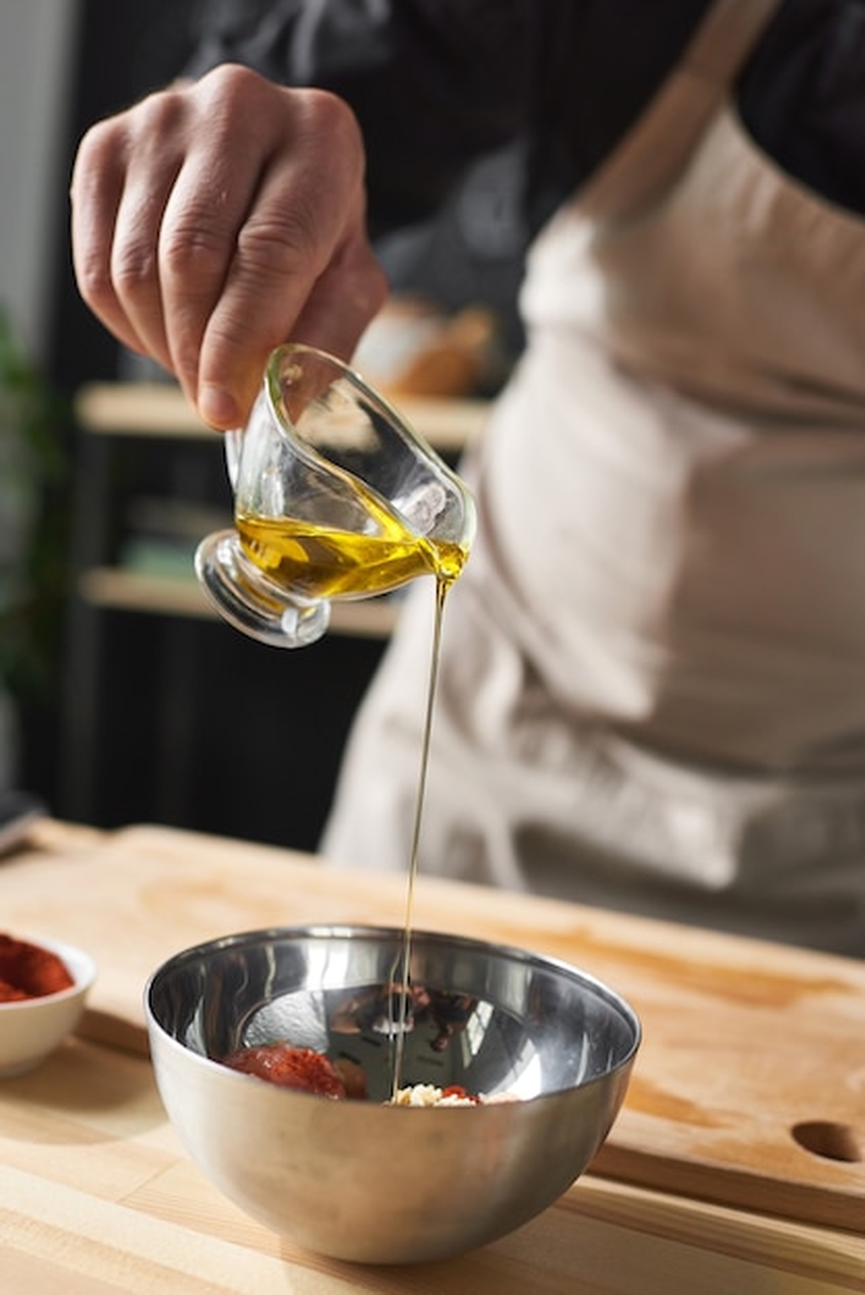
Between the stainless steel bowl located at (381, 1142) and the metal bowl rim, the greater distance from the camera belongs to the metal bowl rim.
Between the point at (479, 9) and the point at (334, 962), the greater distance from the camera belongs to the point at (479, 9).
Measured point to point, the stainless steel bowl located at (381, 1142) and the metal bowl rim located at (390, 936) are 184 mm apart.
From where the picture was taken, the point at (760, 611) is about 1416 mm away.
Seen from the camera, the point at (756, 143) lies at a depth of 1424 mm.
